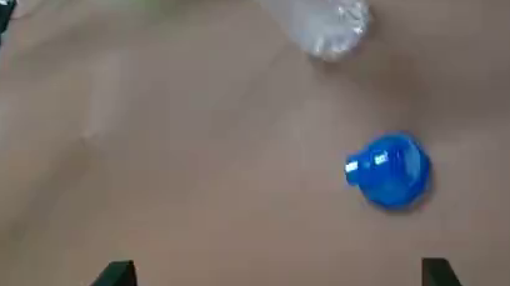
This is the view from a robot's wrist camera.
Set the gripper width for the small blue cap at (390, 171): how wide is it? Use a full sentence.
In reality, the small blue cap at (390, 171) is 2.4 in wide.
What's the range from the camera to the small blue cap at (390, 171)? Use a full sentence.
The distance between the lens and the small blue cap at (390, 171) is 15.7 in.
